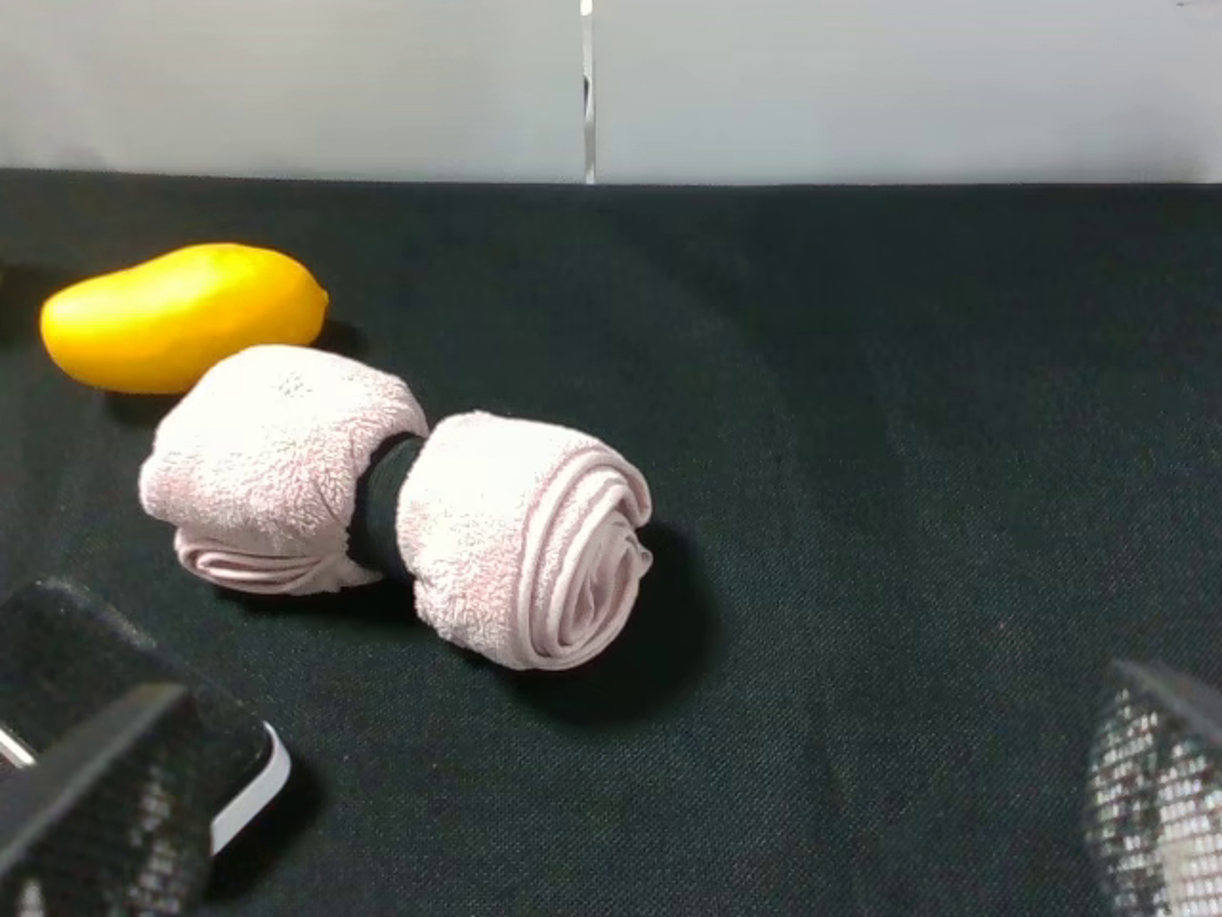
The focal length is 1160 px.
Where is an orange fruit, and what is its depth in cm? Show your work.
Pixel: (182, 312)
Endpoints: (54, 362), (314, 277)
Size in pixels = sqrt((314 - 54)^2 + (362 - 277)^2) = 274 px
True size ≈ 11.6 cm
Distance from the camera = focal length * true size / size in pixels = 1160 * 11.6 / 274 = 49.1 cm
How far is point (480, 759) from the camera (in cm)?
41.3
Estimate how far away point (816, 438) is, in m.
0.523
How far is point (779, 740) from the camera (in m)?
0.419
